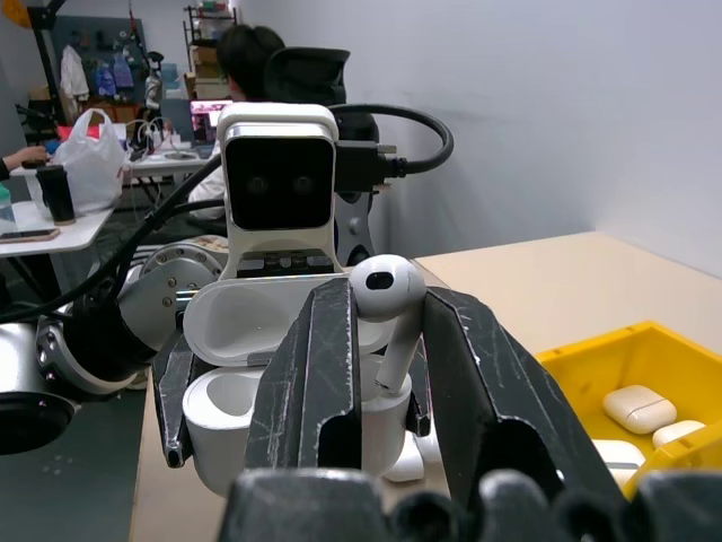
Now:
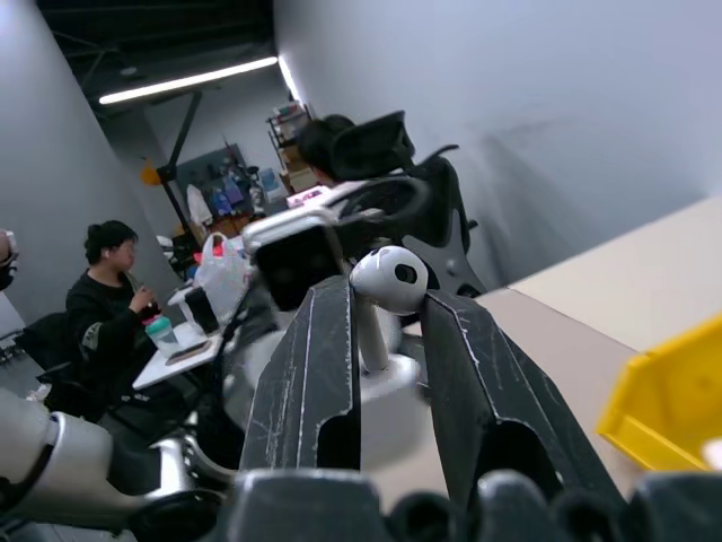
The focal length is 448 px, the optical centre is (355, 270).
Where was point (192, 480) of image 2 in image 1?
[42, 381]
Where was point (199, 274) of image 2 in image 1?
[62, 151]
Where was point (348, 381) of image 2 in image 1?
on the gripper
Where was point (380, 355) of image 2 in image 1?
moved
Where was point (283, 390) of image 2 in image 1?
on the gripper
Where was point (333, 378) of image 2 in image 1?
on the gripper
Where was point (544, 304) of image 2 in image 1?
[445, 282]
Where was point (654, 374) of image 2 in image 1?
[560, 368]
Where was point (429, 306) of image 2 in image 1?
on the gripper
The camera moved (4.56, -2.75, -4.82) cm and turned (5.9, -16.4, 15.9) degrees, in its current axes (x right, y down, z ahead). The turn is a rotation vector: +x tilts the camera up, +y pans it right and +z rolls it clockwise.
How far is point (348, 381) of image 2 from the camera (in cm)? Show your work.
In image 1: it moves with the camera, so can't triangulate
Depth ≈ 6.2 cm
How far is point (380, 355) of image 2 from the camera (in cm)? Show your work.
In image 1: it moved, so can't triangulate
Depth ≈ 12.1 cm
